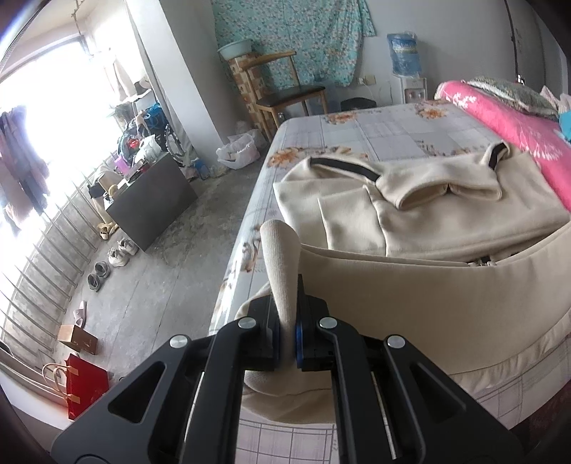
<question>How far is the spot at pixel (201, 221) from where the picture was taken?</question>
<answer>128.2 cm, roughly.</answer>
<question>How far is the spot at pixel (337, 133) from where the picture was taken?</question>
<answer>49.8 cm, roughly.</answer>
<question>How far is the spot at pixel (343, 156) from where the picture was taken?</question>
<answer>33.0 cm, roughly.</answer>
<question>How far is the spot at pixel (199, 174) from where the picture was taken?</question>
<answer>168.7 cm, roughly.</answer>
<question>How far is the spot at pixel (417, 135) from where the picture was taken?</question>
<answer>40.4 cm, roughly.</answer>
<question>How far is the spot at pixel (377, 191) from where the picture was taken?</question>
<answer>28.6 cm, roughly.</answer>
